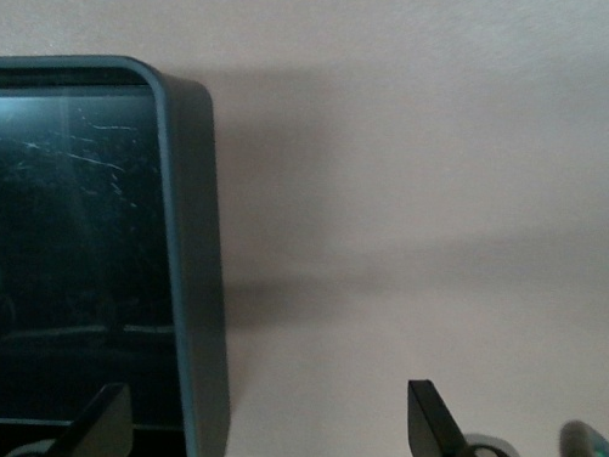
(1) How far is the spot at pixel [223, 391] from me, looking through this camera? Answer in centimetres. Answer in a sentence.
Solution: The distance from the camera to the spot at pixel [223, 391] is 25.8 cm.
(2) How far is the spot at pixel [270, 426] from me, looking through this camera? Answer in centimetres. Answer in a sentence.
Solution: The distance from the camera to the spot at pixel [270, 426] is 31.3 cm.
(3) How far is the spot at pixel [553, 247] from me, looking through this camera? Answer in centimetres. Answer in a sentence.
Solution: The distance from the camera to the spot at pixel [553, 247] is 26.3 cm.
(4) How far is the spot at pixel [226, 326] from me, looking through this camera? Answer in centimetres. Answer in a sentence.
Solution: The distance from the camera to the spot at pixel [226, 326] is 28.7 cm.
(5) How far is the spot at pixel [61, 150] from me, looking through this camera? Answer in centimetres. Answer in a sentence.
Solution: The distance from the camera to the spot at pixel [61, 150] is 25.0 cm.
